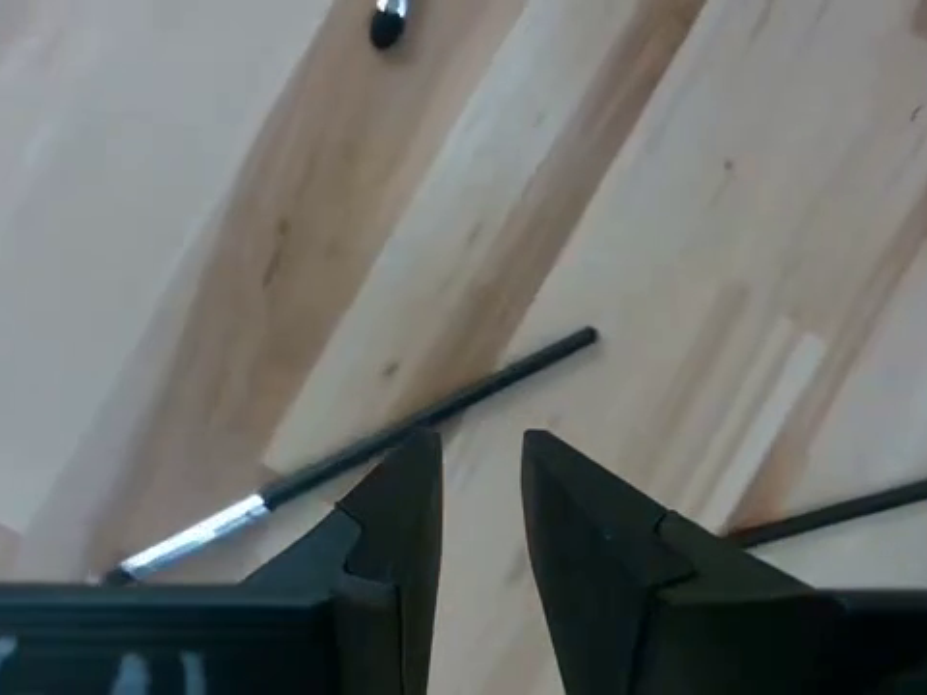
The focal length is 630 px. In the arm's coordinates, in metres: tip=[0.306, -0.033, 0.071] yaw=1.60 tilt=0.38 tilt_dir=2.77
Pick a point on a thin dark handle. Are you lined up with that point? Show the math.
Thin dark handle: pixel (437, 414)
Spot straight below the gripper: (434, 420)
Gap right in the image ≈ 0.000 m
Gap up in the image ≈ 0.002 m
Image right, in the arm's axes = (cos(yaw), sin(yaw)) = (cos(1.60), sin(1.60)) = (-0.029, 1.000)
Image up, in the arm's axes = (-sin(yaw), cos(yaw)) = (-1.000, -0.029)
Move = gap right · image right + gap up · image up = 0.000 · (-0.029, 1.000) + 0.002 · (-1.000, -0.029) = (-0.002, 0.000) m
New position = tip + move = (0.306, -0.033) + (-0.002, 0.000) = (0.304, -0.033) m
Distance to move = √((-0.002)² + 0.000²) = 0.002 m
Lined up (within 0.02 m)? 0.002 < 0.02, so yes
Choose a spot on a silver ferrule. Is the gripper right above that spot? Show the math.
Silver ferrule: pixel (234, 518)
Spot straight below the gripper: (434, 420)
Gap right in the image ≈ -0.056 m
Gap up in the image ≈ -0.026 m
Image right, in the arm's axes = (cos(yaw), sin(yaw)) = (cos(1.60), sin(1.60)) = (-0.029, 1.000)
Image up, in the arm's axes = (-sin(yaw), cos(yaw)) = (-1.000, -0.029)
Move = gap right · image right + gap up · image up = -0.056 · (-0.029, 1.000) + (-0.026) · (-1.000, -0.029) = (0.028, -0.055) m
New position = tip + move = (0.306, -0.033) + (0.028, -0.055) = (0.334, -0.088) m
Distance to move = √(0.028² + (-0.055)²) = 0.062 m
Lined up (within 0.02 m)? 0.062 ≥ 0.02, so no
